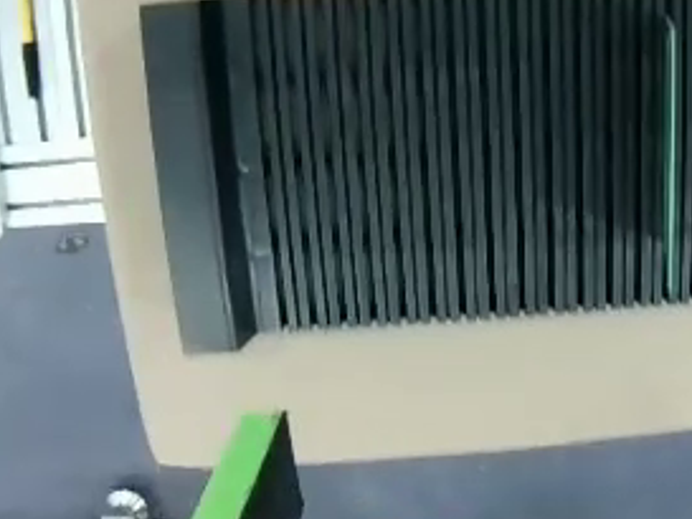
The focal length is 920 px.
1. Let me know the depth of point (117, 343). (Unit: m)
1.517
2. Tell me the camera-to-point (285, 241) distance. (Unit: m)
0.467
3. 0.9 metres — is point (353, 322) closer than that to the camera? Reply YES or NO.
YES.
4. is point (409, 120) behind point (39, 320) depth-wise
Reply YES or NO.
NO.
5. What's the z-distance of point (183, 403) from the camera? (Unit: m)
0.527
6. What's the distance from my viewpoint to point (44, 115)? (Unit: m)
0.614
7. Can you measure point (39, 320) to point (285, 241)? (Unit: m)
1.170
